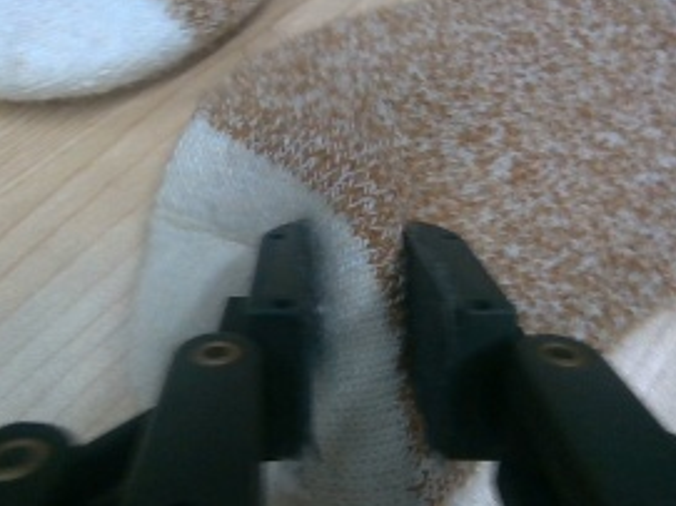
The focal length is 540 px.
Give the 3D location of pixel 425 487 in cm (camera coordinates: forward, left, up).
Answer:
(8.8, -1.4, -3.8)

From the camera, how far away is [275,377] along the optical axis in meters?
0.076

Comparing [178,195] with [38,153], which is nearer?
[178,195]

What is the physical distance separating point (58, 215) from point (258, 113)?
0.171 ft

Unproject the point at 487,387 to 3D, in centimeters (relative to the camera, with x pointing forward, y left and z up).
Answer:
(7.7, -2.1, -1.9)

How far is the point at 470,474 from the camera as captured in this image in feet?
0.295

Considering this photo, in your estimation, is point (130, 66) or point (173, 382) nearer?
point (173, 382)

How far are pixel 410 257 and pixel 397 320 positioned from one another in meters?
0.011

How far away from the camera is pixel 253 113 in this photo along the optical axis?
0.108 m

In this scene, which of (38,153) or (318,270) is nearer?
(318,270)

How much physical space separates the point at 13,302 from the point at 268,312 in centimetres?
7.0

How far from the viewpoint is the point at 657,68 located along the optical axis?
0.404ft

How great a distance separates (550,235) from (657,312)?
25mm

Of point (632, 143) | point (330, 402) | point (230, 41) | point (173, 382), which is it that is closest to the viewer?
point (173, 382)

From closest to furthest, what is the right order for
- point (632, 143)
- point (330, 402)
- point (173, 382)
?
point (173, 382), point (330, 402), point (632, 143)

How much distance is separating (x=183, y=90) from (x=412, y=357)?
0.087 meters

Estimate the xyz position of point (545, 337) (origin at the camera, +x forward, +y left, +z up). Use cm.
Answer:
(7.6, -2.8, -1.2)

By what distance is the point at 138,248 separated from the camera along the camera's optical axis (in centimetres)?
11.2

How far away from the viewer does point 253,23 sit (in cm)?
14.0

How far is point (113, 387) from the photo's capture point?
0.344ft

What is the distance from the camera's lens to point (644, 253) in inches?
4.11

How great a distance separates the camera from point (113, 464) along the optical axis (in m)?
0.063

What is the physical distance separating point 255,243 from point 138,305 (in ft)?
0.086
